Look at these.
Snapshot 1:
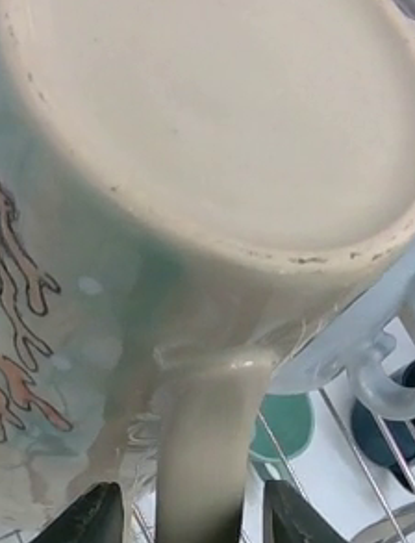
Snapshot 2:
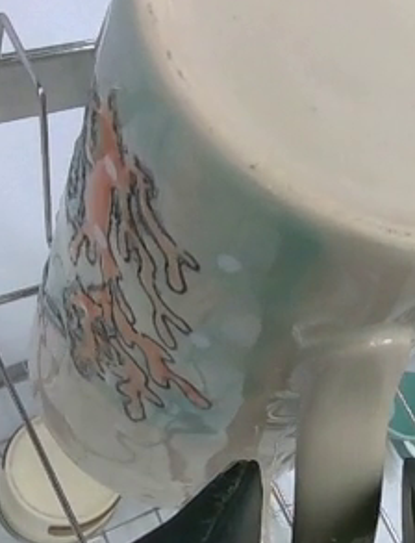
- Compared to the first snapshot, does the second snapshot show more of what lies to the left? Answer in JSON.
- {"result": "yes"}
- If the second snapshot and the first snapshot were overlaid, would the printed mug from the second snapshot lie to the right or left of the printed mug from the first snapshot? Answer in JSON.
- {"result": "right"}
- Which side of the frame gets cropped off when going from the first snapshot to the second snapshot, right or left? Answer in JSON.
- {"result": "right"}
